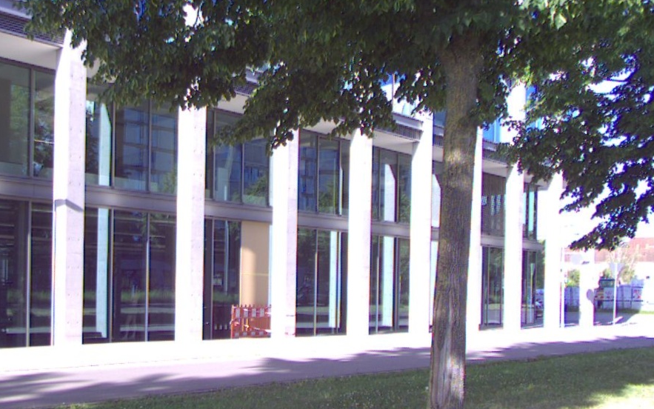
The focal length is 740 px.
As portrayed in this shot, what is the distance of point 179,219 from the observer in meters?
18.7

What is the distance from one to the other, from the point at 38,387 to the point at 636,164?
11381mm

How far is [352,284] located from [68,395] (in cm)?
1594

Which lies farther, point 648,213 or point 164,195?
point 164,195

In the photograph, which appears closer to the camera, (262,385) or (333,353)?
(262,385)

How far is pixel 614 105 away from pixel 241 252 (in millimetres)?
11009

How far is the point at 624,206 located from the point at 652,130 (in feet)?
6.66

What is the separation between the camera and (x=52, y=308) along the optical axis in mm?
15486

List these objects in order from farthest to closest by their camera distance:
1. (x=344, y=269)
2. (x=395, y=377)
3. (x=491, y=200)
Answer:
(x=491, y=200) → (x=344, y=269) → (x=395, y=377)

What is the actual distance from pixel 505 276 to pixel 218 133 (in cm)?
2962

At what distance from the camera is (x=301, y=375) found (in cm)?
1255

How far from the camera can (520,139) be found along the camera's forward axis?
50.6 ft

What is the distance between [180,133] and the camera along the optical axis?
18905mm

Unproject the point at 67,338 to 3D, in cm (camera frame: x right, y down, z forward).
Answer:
(-567, 279, 1529)

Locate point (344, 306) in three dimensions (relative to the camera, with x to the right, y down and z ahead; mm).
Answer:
(608, 3826, 29315)

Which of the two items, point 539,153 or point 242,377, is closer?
point 242,377

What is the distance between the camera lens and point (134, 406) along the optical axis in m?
8.84

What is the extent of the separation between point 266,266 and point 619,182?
37.0 ft

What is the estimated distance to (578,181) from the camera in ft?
50.2

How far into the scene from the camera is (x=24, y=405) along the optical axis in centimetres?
820

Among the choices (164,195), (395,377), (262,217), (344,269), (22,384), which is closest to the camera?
(22,384)

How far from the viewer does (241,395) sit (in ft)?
32.6

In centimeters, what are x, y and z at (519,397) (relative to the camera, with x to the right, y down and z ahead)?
(252, 252, 1046)
